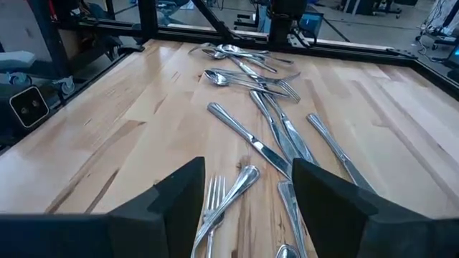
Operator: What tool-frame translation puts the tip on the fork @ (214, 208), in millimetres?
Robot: left 25; down 101; forward 93
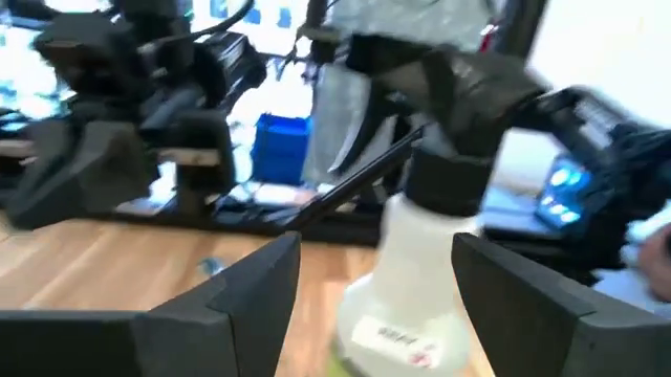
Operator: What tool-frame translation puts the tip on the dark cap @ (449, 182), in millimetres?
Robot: right 40; up 7; forward 49
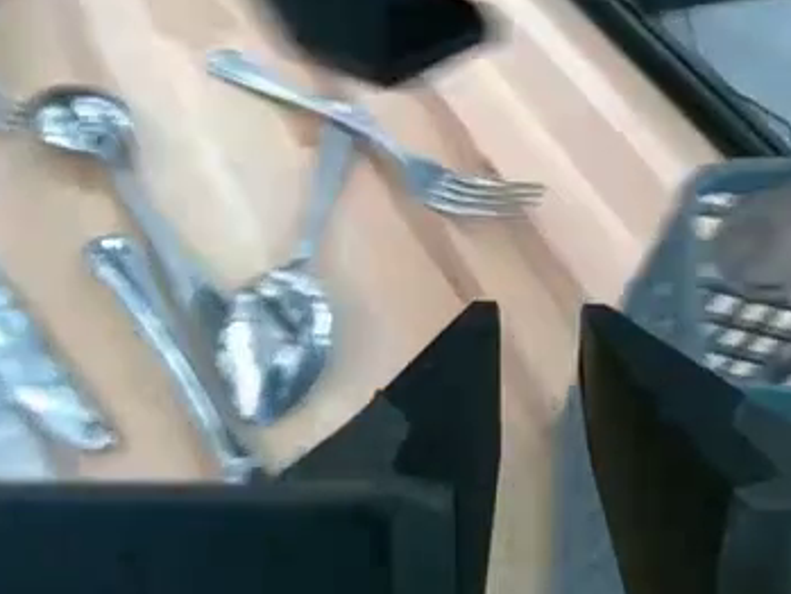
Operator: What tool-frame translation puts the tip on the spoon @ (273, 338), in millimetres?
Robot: left 88; down 90; forward 150
